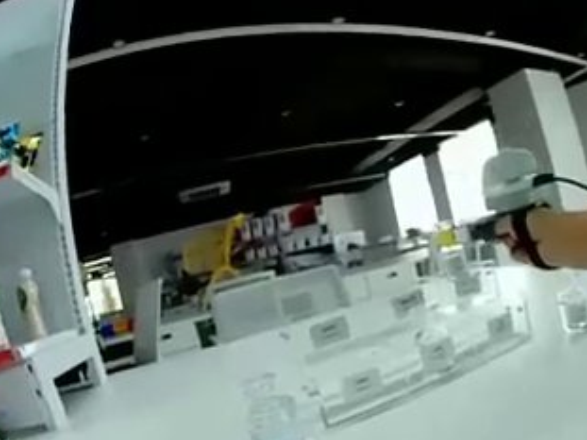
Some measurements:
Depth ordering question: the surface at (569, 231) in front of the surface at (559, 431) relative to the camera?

no

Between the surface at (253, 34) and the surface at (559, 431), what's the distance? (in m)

about 3.39 meters

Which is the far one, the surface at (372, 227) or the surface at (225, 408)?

the surface at (372, 227)

